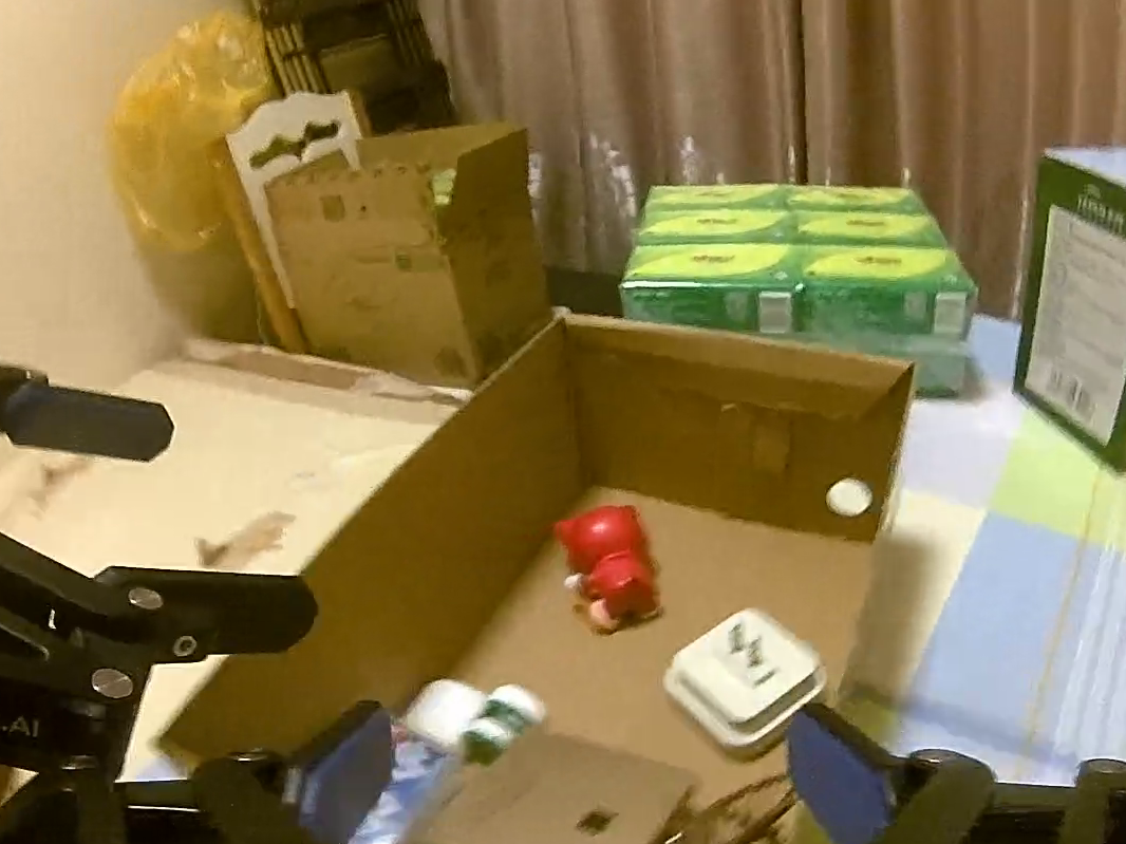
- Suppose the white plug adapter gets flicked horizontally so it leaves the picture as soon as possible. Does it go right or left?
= right
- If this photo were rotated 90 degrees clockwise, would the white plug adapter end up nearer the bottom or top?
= bottom
